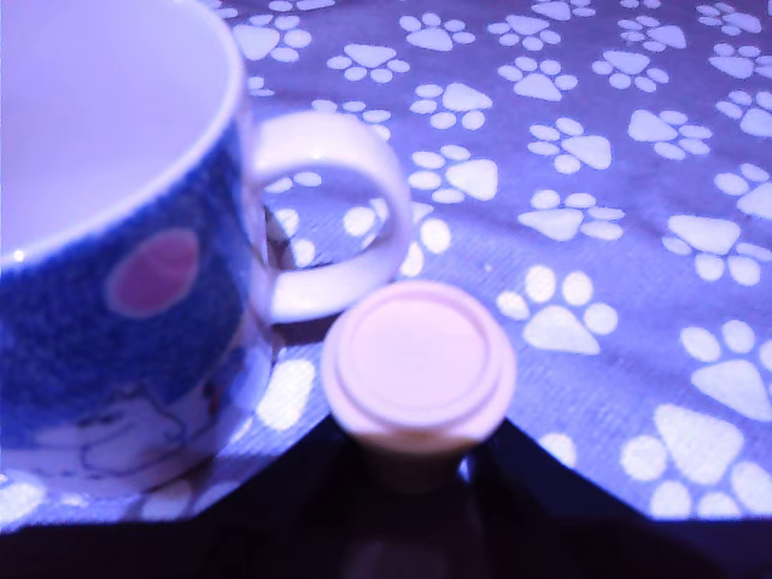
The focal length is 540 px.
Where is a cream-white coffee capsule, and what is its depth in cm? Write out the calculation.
Position in the image: (420, 369)
Edges: (321, 368), (515, 368)
Apparent span = 515 - 321 = 194 px
Actual span ≈ 3.3 cm
Distance = focal length × actual span / apparent span = 540 × 3.3 / 194 = 9.2 cm
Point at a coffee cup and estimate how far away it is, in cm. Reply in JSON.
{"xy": [107, 300], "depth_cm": 7.3}
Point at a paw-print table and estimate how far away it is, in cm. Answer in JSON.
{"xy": [629, 181], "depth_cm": 19.4}
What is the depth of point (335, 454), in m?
0.100
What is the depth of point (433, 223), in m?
0.170
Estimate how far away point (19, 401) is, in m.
0.079
